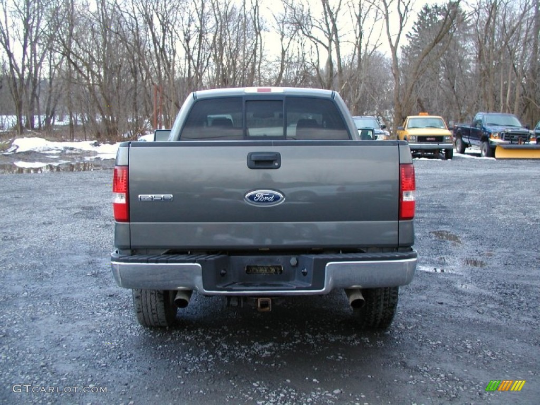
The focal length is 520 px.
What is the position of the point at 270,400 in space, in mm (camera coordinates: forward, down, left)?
(3074, 1177, -5)

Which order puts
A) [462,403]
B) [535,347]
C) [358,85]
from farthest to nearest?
[358,85] → [535,347] → [462,403]

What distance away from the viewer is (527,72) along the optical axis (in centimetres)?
4034

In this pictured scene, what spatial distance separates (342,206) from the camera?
3393 mm

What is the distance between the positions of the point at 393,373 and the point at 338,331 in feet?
2.61

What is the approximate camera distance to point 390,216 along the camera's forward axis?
3418 millimetres

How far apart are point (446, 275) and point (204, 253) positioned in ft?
10.7

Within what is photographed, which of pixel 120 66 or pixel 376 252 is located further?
pixel 120 66

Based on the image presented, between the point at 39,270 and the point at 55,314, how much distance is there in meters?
1.58

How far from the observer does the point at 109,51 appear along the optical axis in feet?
111

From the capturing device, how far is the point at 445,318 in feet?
14.5

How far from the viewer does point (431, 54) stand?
143 ft

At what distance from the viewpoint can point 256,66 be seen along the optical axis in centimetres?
3562

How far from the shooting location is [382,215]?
3412mm

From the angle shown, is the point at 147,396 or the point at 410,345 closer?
the point at 147,396

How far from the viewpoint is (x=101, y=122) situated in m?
34.8

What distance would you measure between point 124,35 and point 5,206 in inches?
1000

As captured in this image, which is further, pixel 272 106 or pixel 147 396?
pixel 272 106

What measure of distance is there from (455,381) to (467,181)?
10.9 metres

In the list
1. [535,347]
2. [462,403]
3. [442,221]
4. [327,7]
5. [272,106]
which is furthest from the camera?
[327,7]

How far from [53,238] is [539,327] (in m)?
6.27

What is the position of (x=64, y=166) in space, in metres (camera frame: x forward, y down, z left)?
(18.95, -1.32, 7.53)

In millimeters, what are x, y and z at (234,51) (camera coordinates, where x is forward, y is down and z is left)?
(34000, -9895, 2340)
